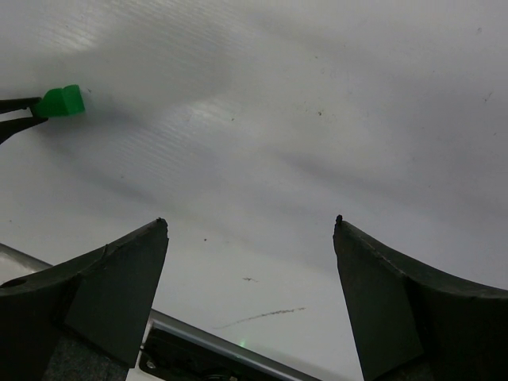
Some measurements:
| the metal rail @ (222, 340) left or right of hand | left |
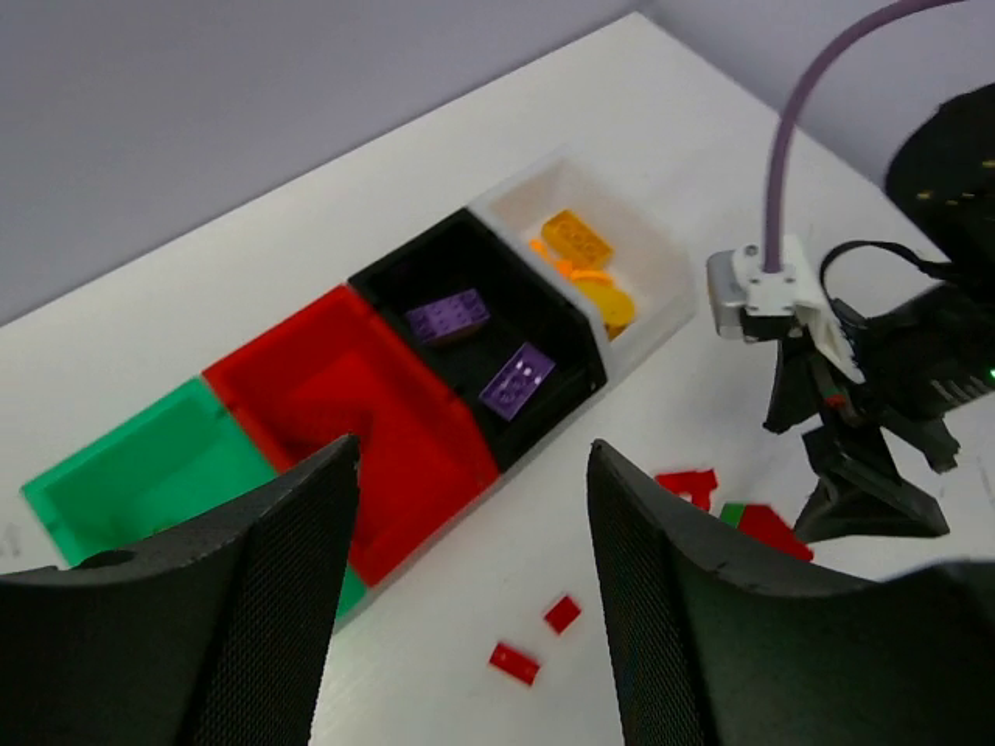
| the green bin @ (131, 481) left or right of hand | left |
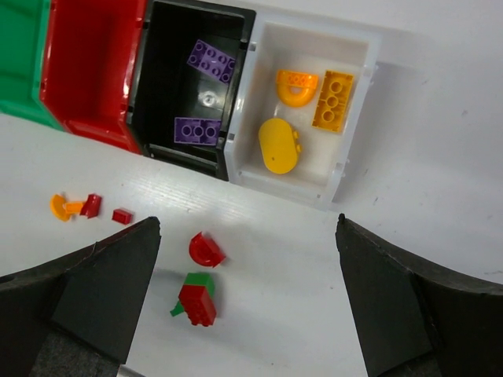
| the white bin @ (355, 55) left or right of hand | right |
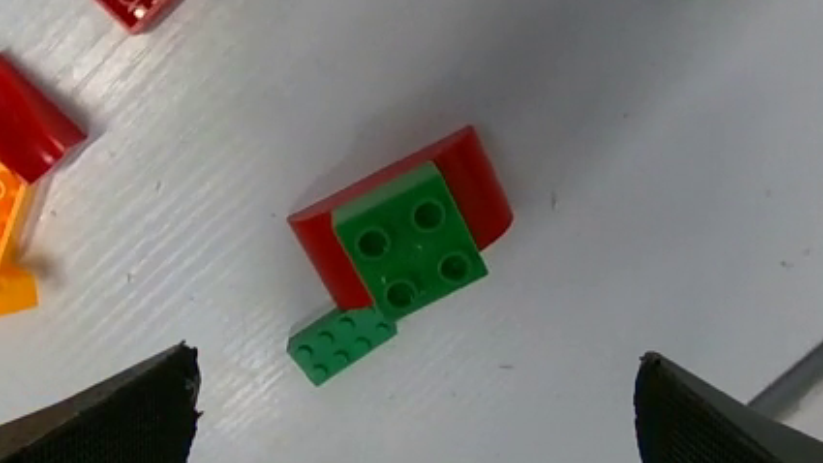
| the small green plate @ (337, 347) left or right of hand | left |
